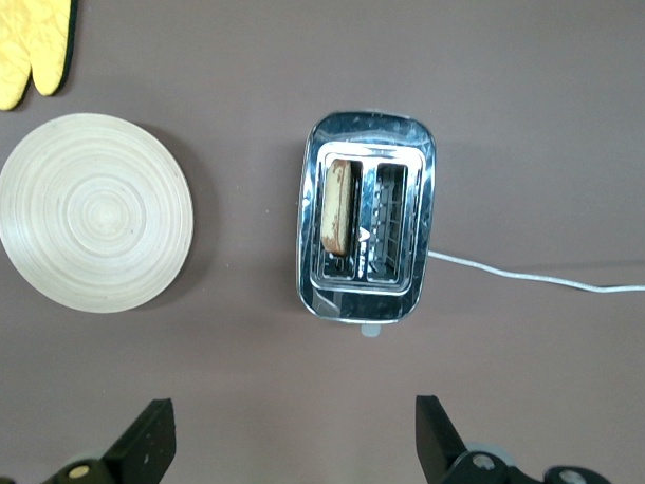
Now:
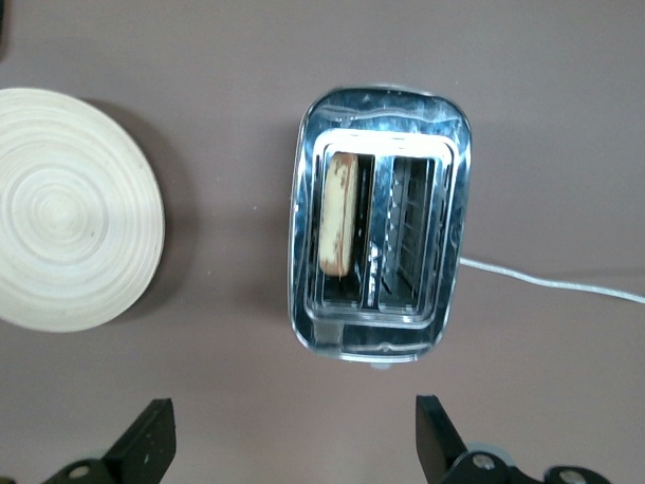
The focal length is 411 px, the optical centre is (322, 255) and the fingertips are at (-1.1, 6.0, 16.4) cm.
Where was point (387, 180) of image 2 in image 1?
[372, 179]
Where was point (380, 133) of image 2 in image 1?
[367, 145]
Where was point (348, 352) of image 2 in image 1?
[343, 316]
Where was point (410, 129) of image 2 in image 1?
[389, 142]
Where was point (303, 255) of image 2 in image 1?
[309, 237]
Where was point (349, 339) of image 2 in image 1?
[344, 305]
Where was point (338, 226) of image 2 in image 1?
[335, 211]
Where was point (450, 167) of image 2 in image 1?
[420, 171]
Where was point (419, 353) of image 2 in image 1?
[399, 316]
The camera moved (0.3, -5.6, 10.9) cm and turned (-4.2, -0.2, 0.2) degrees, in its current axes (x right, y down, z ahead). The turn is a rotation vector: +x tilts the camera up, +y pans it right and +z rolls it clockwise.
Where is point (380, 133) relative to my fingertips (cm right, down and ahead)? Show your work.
Same point in image 1: (367, 145)
Lens distortion: small
Without the rotation = (367, 145) rotated by (4.2, 0.2, -0.2) degrees = (369, 112)
Disparity in y = 112 − 133 = -21 px
Pixels from centre = 112 − 255 = -143 px
Depth = (focal length × move down − pixels from centre × move ahead) / disparity = (411 × (-5.6) − (-143) × 10.9) / (-21) = (-2301.6 − (-1558.7)) / (-21) = -742.9 / (-21) = 35.4 cm
Right of the camera = (x − centre x) × depth / focal length = (380 − 322) × 35.4 / 411 = 5.0 cm
Down from the camera = (y − centre y) × depth / focal length = (133 − 255) × 35.4 / 411 = -10.5 cm
From the fingertips = (right, down, depth) − fingertips = (5.0, -10.5, 35.4) − (-1.1, 6.0, 16.4) = (6.1, -16.5, 19.0) cm
Would closing now pinch that exact spot? no
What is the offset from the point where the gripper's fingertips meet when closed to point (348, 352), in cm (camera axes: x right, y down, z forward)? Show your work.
Same point in image 1: (343, 316)
Lens distortion: small
Without the rotation = (343, 316) rotated by (4.2, 0.2, -0.2) degrees = (344, 285)
Disparity in y = 285 − 352 = -67 px
Pixels from centre = 285 − 255 = 30 px
Depth = (focal length × move down − pixels from centre × move ahead) / disparity = (411 × (-5.6) − 30 × 10.9) / (-67) = (-2301.6 − 327) / (-67) = -2628.6 / (-67) = 39.2 cm
Right of the camera = (x − centre x) × depth / focal length = (348 − 322) × 39.2 / 411 = 2.5 cm
Down from the camera = (y − centre y) × depth / focal length = (352 − 255) × 39.2 / 411 = 9.3 cm
From the fingertips = (right, down, depth) − fingertips = (2.5, 9.3, 39.2) − (-1.1, 6.0, 16.4) = (3.6, 3.3, 22.8) cm
Would closing now pinch that exact spot? no
